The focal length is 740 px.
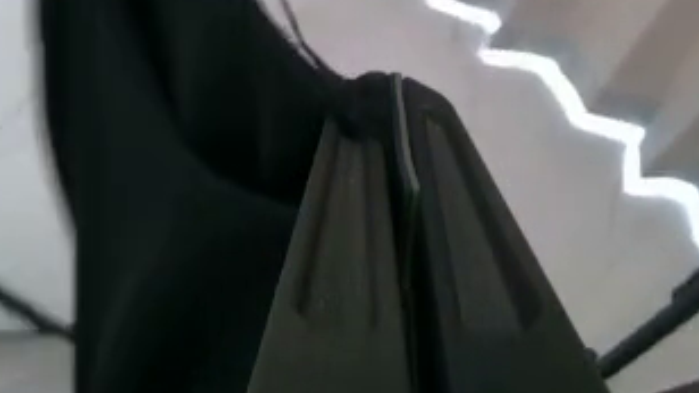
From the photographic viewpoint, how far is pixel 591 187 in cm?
145.6

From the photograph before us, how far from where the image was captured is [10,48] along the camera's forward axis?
131.4cm

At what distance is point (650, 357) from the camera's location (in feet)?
4.227

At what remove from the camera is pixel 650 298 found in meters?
1.348

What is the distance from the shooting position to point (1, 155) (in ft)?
3.918

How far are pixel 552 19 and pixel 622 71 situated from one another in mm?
169

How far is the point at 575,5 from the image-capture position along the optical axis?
54.60 inches

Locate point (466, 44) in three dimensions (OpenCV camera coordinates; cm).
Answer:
(25.4, -33.2, 157.9)

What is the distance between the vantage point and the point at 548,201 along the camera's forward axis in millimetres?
1420

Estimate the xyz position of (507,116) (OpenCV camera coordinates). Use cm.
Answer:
(32.2, -16.5, 150.2)

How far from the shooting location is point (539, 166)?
1.454 metres

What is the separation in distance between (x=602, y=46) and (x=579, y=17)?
2.83 inches

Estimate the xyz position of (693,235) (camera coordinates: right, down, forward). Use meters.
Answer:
(0.657, 0.070, 1.436)

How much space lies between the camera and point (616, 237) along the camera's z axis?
140.7 centimetres
